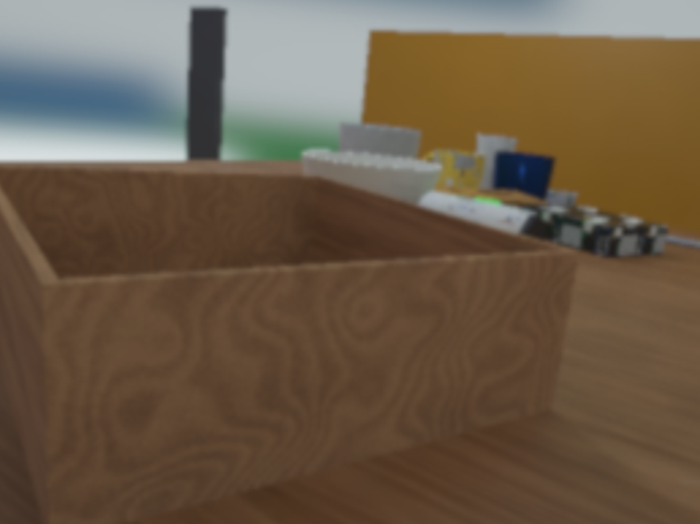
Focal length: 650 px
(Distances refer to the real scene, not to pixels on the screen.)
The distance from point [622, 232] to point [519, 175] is 0.282 meters.
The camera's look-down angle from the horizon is 14°.
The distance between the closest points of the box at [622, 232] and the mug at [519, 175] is 0.124 meters.
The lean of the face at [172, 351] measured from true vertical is 0°.
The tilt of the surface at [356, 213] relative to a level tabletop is 90°.
